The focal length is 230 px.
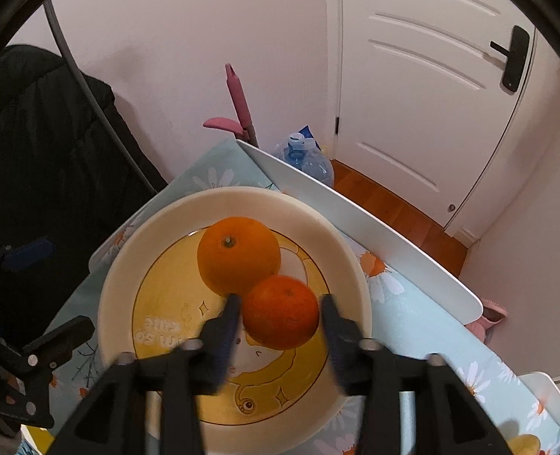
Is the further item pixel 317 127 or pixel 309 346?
pixel 317 127

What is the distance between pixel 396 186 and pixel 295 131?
0.606 m

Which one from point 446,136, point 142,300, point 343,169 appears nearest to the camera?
point 142,300

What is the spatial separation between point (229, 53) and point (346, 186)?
903mm

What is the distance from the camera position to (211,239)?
0.144 meters

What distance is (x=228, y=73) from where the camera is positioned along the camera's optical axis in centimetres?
27.8

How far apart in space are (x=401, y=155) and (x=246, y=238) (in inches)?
42.80

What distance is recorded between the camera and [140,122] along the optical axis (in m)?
0.490

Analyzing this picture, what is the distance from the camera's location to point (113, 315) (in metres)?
0.140

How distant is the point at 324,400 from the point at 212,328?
0.270 feet

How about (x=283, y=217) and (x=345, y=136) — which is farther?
(x=345, y=136)

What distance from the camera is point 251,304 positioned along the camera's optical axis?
0.098 m

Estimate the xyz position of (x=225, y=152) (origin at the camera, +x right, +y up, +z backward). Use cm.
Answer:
(-5.0, 7.0, -20.3)

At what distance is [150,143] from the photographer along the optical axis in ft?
1.815

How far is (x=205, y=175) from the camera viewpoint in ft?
0.654

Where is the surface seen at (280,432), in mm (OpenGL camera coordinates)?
(1, -117, -93)

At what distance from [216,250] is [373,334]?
12.4cm

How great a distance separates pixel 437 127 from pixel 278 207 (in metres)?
0.940

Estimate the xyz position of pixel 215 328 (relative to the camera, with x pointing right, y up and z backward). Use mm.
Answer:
(-25, -39, -81)

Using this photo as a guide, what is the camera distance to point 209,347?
70 millimetres

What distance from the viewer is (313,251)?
0.172 metres

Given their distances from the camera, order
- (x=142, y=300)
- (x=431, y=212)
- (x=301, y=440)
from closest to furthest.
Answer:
(x=301, y=440) → (x=142, y=300) → (x=431, y=212)

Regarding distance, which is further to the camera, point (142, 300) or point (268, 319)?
point (142, 300)
